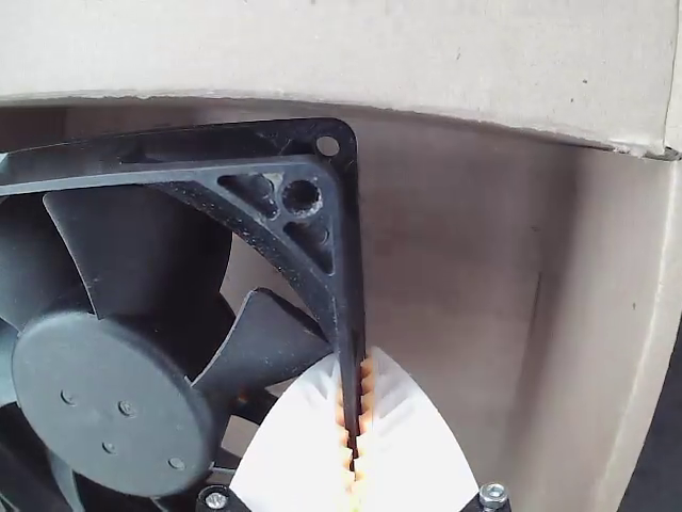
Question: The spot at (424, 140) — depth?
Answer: The camera is 16.7 cm from the spot at (424, 140).

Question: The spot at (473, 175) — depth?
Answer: The camera is 16.6 cm from the spot at (473, 175).

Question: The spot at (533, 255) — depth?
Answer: The camera is 16.7 cm from the spot at (533, 255).

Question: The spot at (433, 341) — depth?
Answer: The camera is 18.0 cm from the spot at (433, 341).

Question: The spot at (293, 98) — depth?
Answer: The camera is 8.0 cm from the spot at (293, 98).

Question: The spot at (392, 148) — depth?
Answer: The camera is 17.0 cm from the spot at (392, 148).

